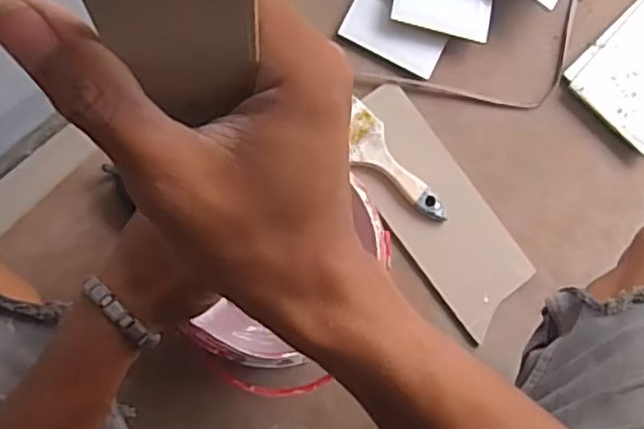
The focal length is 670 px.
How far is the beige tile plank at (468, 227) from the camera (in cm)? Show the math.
Endpoints: (356, 100), (505, 301)
True size ~ 26.8 cm
Size in pixels = sqrt((505 - 356)**2 + (301 - 100)**2) = 250 px
Distance from the camera = focal length * true size / size in pixels = 670 * 26.8 / 250 = 71.8 cm
